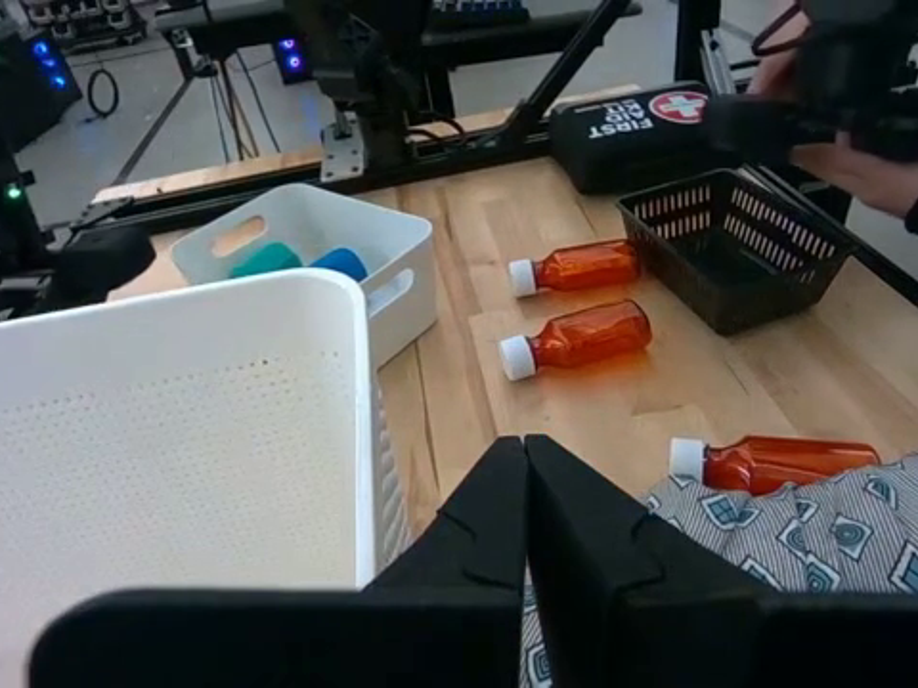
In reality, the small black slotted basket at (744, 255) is 167 mm wide.
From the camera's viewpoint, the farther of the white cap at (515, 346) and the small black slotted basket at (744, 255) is the small black slotted basket.
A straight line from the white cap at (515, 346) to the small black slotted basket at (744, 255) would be 243 mm long.
